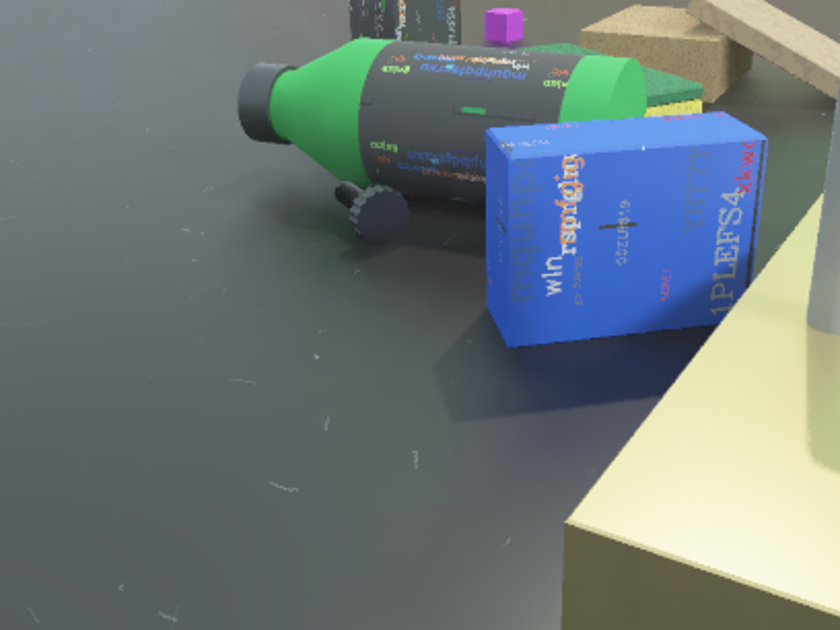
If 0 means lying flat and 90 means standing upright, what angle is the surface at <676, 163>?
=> Around 90 degrees.
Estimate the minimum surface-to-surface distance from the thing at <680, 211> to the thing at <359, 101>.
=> Around 0.036 m.
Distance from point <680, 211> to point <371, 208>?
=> Around 0.106 m.
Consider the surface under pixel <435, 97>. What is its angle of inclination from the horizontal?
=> Around 56 degrees.
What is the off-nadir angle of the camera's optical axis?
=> Around 64 degrees.
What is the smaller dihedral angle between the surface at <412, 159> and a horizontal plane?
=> Around 77 degrees.
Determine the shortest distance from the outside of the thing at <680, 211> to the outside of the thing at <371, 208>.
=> Around 0.057 m.
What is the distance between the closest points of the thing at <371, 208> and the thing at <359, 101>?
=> Around 0.009 m.
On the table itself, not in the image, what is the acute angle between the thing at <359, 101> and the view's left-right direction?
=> Around 26 degrees.
